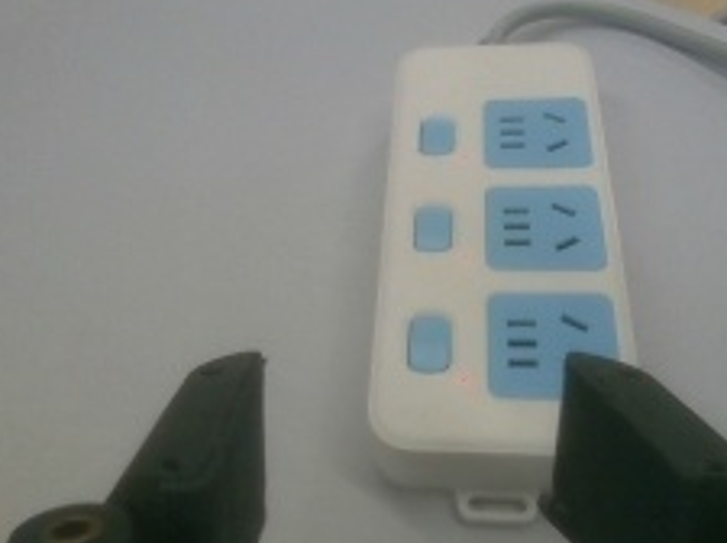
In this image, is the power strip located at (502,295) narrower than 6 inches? yes
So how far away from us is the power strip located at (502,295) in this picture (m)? 0.201 meters, roughly.
